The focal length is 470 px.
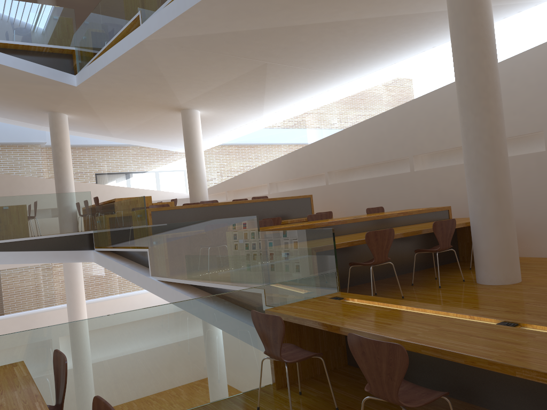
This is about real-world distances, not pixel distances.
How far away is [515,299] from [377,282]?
5.82ft

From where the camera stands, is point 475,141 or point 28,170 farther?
point 28,170

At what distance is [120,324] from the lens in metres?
3.17

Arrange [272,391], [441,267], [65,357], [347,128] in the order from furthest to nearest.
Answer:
[347,128] > [441,267] > [272,391] > [65,357]

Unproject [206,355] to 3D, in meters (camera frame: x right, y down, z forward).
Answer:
(-0.48, 1.10, 3.45)

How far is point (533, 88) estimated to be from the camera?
6.15 metres

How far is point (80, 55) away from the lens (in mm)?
8976

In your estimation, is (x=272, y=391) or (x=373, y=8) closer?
(x=272, y=391)

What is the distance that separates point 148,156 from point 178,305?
12.0 metres

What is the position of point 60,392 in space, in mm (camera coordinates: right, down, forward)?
(-1129, 996, 2512)

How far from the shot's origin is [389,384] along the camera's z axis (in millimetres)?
2226

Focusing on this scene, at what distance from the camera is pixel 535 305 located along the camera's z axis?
3.83 meters

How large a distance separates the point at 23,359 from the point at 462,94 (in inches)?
178

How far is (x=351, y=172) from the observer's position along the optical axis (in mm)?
9407

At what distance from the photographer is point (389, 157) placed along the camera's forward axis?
27.1 feet

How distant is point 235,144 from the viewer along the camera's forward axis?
1295cm

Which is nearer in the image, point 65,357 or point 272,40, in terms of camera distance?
point 65,357

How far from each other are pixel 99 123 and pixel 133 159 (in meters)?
2.36

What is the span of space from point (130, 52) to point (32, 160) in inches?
289

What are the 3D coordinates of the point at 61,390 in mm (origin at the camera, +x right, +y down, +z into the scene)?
(-1112, 974, 2487)

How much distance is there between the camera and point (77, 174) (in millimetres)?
13536

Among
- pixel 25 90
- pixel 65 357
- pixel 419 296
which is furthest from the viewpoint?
pixel 25 90

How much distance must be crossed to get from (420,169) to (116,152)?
955cm
